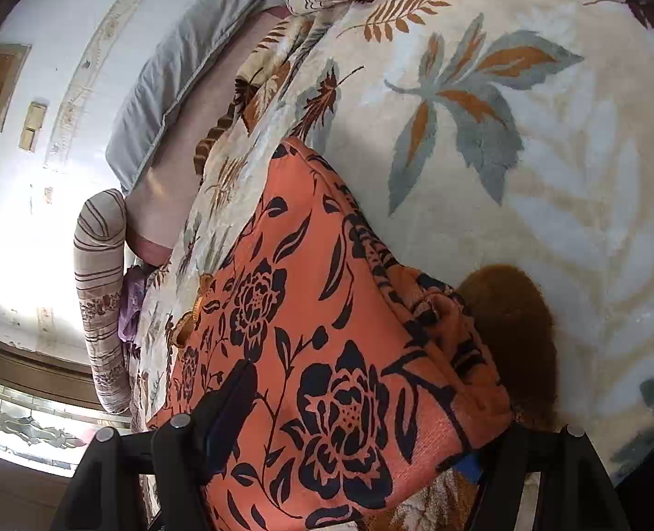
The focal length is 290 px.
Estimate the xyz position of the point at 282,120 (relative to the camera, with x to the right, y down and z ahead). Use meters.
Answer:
(-0.057, -0.186, 0.326)

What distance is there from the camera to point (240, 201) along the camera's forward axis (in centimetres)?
36.1

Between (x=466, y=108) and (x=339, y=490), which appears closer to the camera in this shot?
(x=339, y=490)

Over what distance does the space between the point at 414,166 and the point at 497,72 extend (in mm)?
82

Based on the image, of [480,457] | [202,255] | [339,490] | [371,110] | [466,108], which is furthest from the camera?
[202,255]

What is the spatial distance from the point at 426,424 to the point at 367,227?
99mm

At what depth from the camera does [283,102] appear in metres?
0.341

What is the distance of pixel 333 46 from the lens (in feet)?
0.965

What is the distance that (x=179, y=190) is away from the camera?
59.1 cm

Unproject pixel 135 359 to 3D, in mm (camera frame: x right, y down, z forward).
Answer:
(-611, 283, 716)

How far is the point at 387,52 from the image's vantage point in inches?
8.21

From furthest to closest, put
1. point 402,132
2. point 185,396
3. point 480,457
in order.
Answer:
point 185,396, point 402,132, point 480,457

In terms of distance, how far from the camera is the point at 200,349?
0.270 meters

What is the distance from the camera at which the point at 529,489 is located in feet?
0.193

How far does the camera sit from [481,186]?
112mm

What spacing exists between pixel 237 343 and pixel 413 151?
180mm

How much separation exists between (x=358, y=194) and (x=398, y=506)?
0.179 meters

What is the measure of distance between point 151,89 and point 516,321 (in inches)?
25.50

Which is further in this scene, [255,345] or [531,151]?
[255,345]

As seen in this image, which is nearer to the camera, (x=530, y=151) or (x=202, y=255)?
(x=530, y=151)

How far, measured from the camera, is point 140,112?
42.2 centimetres

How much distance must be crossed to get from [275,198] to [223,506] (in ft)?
0.807

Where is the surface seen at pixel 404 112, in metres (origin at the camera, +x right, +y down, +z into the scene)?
(0.051, -0.104, 0.166)
